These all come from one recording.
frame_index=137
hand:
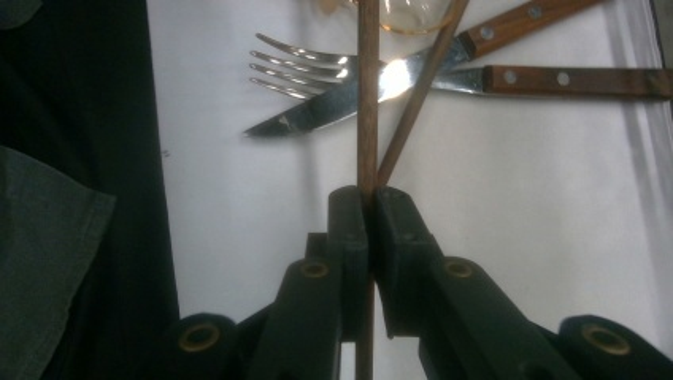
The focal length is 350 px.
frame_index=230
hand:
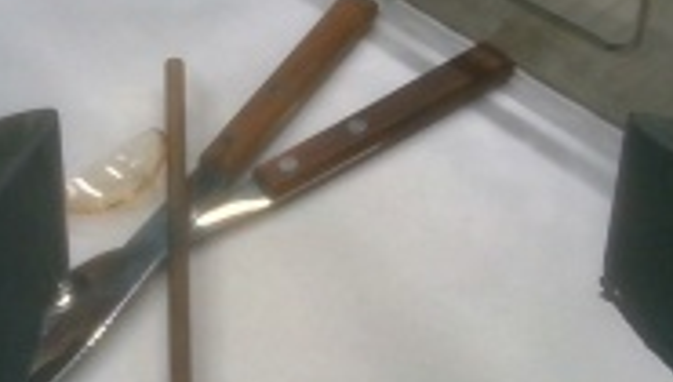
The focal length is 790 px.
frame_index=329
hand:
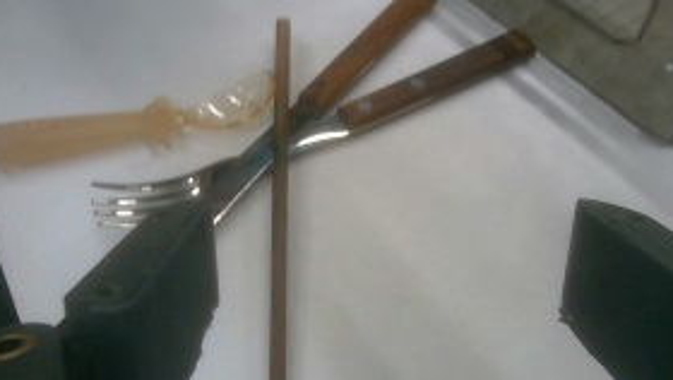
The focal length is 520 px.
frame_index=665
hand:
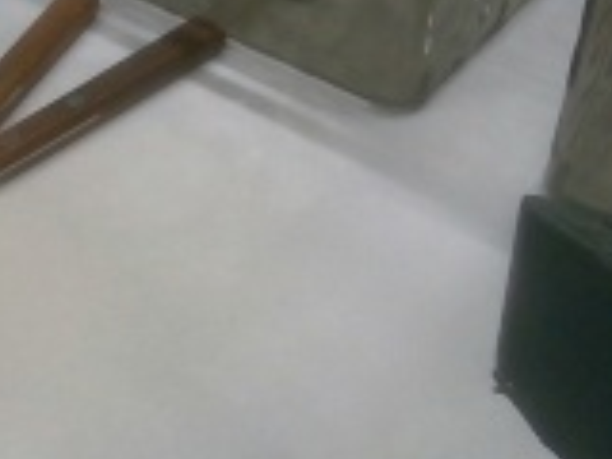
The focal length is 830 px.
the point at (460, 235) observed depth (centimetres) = 24.4
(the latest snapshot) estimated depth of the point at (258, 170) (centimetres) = 26.1
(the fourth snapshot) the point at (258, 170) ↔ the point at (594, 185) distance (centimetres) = 9.2
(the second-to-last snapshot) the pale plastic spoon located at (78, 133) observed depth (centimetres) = 22.6
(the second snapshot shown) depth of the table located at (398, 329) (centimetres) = 22.4
